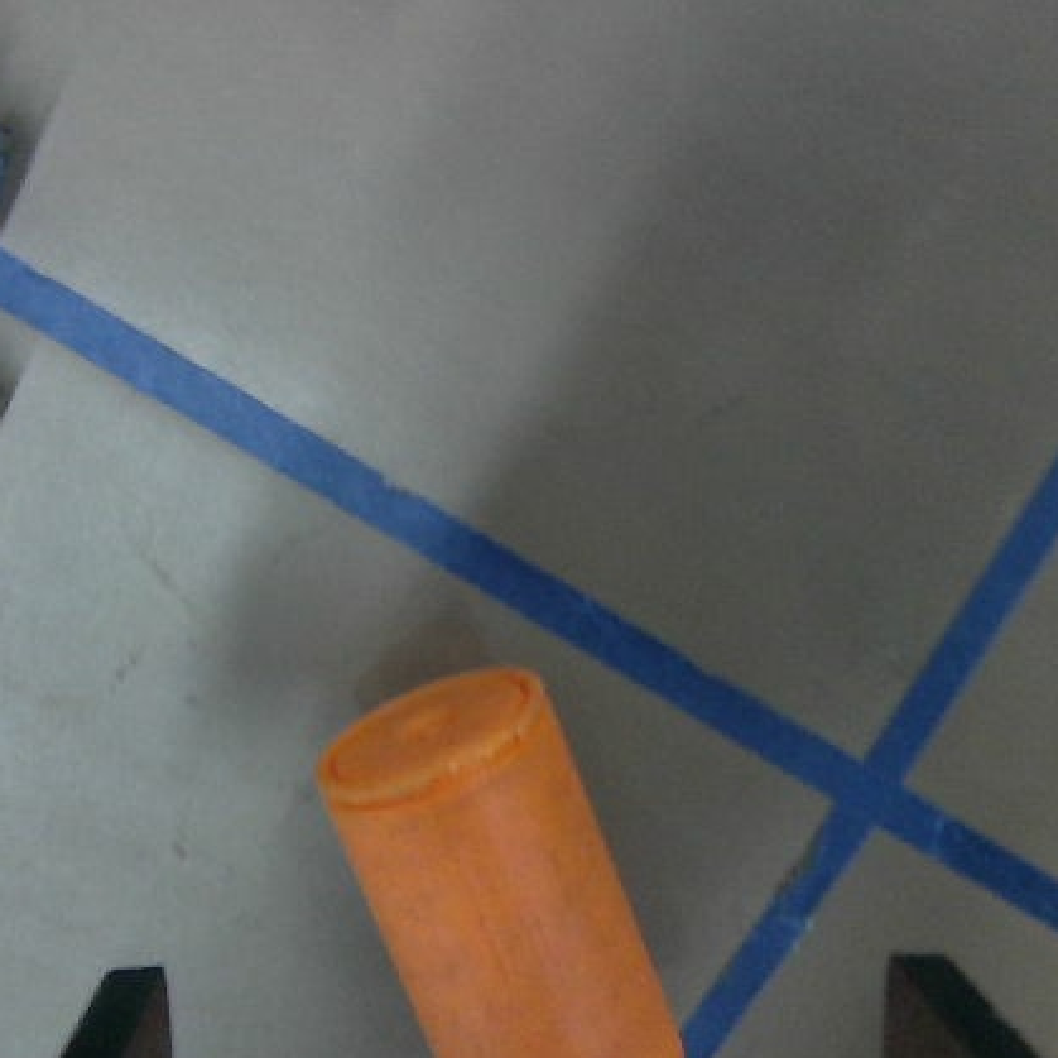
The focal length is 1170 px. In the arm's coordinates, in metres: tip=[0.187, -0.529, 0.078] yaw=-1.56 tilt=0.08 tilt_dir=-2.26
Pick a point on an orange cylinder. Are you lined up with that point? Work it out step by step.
Orange cylinder: pixel (455, 796)
Going straight down, the gripper lands at: (484, 858)
Error right in the image ≈ -0.005 m
Error up in the image ≈ 0.012 m
Image right, in the arm's axes = (cos(yaw), sin(yaw)) = (cos(-1.56), sin(-1.56)) = (0.011, -1.000)
Image up, in the arm's axes = (-sin(yaw), cos(yaw)) = (1.000, 0.011)
Move = error right × image right + error up × image up = -0.005 × (0.011, -1.000) + 0.012 × (1.000, 0.011) = (0.012, 0.005) m
Target = tip + move = (0.187, -0.529) + (0.012, 0.005) = (0.199, -0.524) m
Length of the move = √(0.012² + 0.005²) = 0.013 m
Lined up (within 0.02 m)? 0.013 < 0.02, so yes
